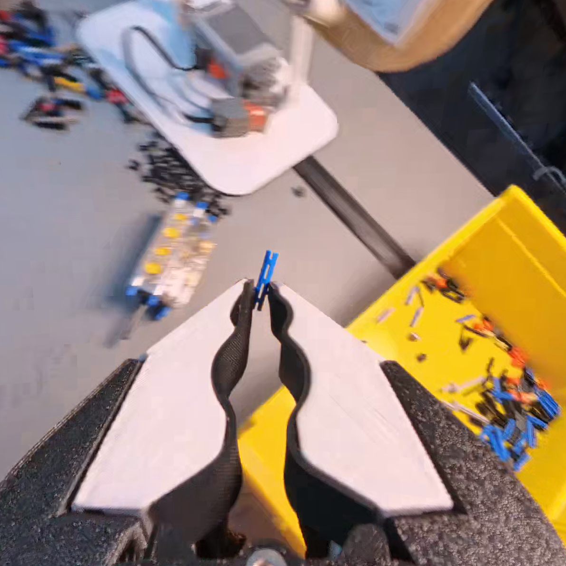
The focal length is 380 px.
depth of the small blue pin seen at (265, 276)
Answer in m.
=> In this image, the depth of the small blue pin seen at (265, 276) is roughly 0.151 m.
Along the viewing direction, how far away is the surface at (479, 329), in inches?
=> The estimated depth of the surface at (479, 329) from the camera is 14.9 in.
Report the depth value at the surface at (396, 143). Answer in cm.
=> In this image, the depth of the surface at (396, 143) is roughly 45.0 cm.
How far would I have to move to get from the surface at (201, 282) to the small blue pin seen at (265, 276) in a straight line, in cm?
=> Measured point to point, the surface at (201, 282) and the small blue pin seen at (265, 276) are 18.5 cm apart.
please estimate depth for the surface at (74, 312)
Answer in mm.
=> The surface at (74, 312) is at a depth of 286 mm.
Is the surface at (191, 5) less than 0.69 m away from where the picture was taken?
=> Yes.
